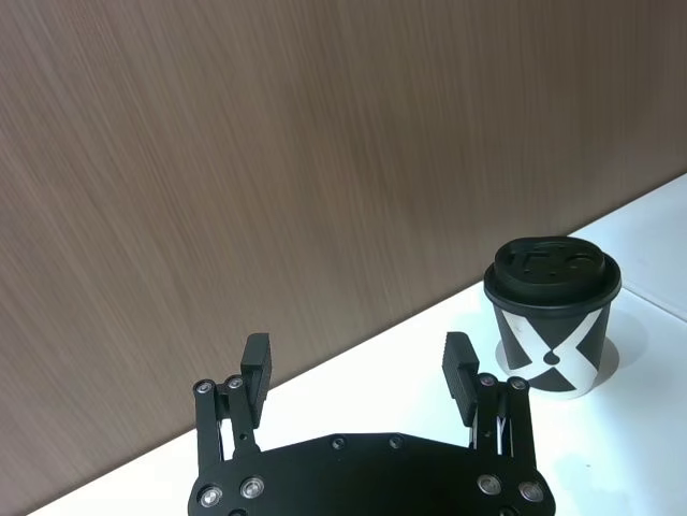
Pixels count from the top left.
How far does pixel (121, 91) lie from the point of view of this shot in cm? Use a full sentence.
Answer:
The range from the camera to pixel (121, 91) is 30.1 cm.
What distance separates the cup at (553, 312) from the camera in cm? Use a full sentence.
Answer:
From the viewpoint of this photo, the cup at (553, 312) is 27.4 cm away.
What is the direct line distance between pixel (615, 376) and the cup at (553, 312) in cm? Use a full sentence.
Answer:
Between pixel (615, 376) and the cup at (553, 312), the distance is 10.8 cm.
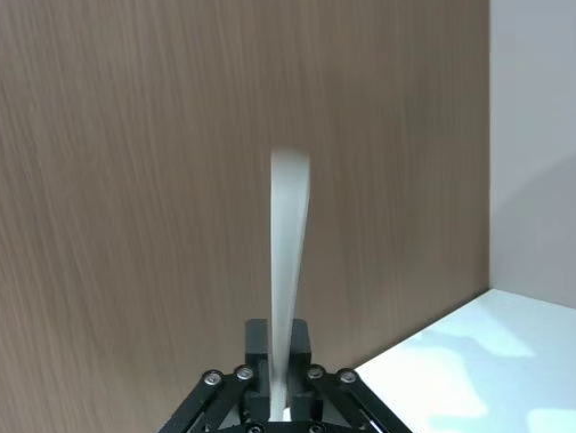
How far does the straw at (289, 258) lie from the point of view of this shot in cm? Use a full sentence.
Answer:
The range from the camera to the straw at (289, 258) is 14.1 cm.
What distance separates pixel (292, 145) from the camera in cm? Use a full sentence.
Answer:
From the viewpoint of this photo, pixel (292, 145) is 43.9 cm away.
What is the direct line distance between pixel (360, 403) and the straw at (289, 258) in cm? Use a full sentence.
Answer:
Between pixel (360, 403) and the straw at (289, 258), the distance is 5.3 cm.
